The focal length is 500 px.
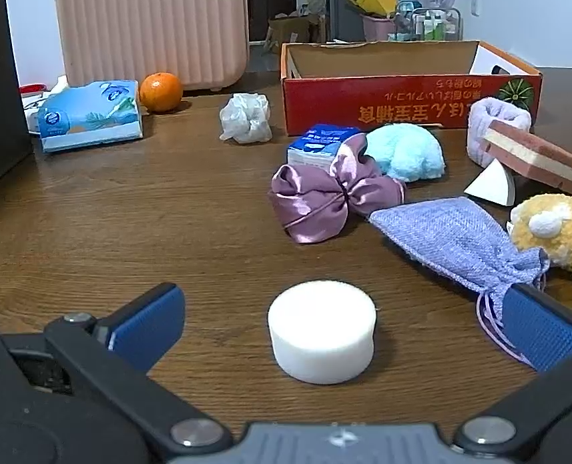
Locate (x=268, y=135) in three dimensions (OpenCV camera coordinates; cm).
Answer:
(-2.1, -11.2, 57.3)

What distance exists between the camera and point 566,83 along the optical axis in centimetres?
74.8

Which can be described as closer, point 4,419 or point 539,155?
point 4,419

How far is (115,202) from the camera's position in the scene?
47.3 centimetres

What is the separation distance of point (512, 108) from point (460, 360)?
1.109 ft

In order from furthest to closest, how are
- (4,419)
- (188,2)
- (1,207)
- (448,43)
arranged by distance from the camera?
(448,43), (188,2), (1,207), (4,419)

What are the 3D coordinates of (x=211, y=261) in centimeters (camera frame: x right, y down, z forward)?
(-5.7, 2.3, 38.1)

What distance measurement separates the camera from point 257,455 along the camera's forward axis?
5.9 cm

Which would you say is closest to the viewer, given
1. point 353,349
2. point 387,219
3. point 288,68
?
point 353,349

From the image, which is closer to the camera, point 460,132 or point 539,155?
point 539,155

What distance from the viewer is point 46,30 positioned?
104.55 inches

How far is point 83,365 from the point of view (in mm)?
81

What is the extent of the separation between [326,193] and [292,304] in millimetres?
132

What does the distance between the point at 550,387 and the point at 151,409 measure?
0.06 meters

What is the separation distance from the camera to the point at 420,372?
27.3 centimetres

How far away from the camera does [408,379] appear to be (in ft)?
0.89

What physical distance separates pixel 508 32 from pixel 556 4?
384 millimetres

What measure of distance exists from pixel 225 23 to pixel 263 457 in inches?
28.69

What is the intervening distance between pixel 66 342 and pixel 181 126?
58.1 cm

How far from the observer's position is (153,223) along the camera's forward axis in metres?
0.43

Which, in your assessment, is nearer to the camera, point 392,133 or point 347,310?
point 347,310

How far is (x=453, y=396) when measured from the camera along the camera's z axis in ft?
0.84

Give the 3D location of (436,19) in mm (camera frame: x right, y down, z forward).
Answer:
(666, -952, 2024)
